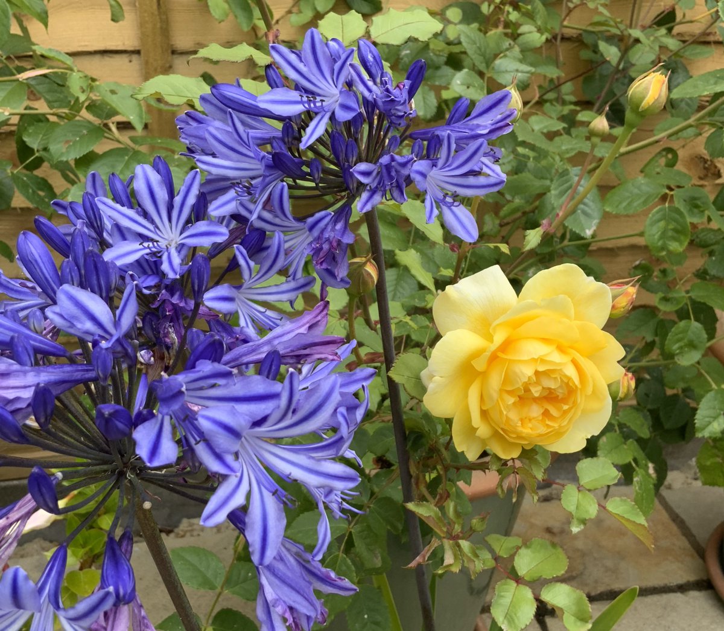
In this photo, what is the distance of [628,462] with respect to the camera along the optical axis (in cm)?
101

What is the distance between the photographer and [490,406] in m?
0.44

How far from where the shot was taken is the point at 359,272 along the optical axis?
46 centimetres

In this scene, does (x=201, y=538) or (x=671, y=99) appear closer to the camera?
(x=671, y=99)

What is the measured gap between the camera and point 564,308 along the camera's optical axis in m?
0.44

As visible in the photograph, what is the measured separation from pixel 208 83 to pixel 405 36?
436mm

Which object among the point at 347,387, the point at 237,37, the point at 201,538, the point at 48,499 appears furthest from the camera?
the point at 201,538

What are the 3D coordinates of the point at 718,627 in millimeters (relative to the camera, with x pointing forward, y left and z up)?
(1184, -660, -578)

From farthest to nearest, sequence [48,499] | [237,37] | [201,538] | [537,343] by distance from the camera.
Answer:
[201,538] > [237,37] > [537,343] > [48,499]

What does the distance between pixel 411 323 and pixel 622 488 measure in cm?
111

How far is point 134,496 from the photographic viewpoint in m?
0.36

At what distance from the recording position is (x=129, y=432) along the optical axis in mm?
302

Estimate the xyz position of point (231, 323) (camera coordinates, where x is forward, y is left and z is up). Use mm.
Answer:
(612, 125, -8)

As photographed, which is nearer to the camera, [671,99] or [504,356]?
[504,356]

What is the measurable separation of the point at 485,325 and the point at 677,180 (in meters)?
0.55

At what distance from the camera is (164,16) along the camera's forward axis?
3.52ft

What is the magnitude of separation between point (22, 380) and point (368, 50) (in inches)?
11.3

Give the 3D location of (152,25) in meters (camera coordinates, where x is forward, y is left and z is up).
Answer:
(1.07, 0.35, 0.48)

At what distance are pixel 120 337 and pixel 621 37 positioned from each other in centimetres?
121

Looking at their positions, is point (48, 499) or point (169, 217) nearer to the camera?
point (48, 499)

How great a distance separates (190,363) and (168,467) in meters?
0.10

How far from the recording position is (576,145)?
867 mm

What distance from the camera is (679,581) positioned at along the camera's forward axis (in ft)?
4.22
